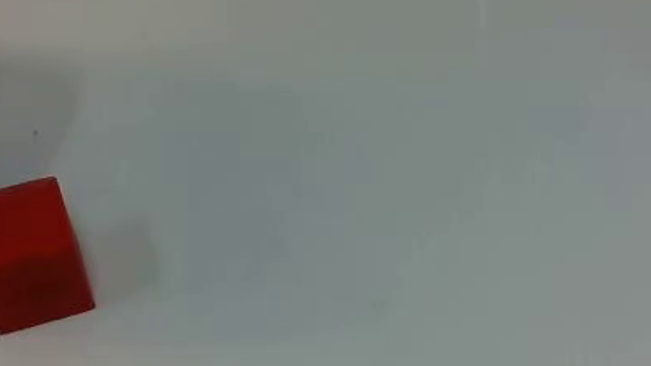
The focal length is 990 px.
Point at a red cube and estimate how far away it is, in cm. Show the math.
Pixel: (23, 255)
Edges: (4, 188), (40, 322)
Size in the image = √((40 - 4)² + (322 - 188)²) = 139 px
Physical size ≈ 6.7 cm
Distance = focal length × physical size / size in the image = 990 × 6.7 / 139 = 47.7 cm
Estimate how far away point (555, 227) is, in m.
0.527
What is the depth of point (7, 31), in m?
0.645
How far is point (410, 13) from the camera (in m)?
0.651
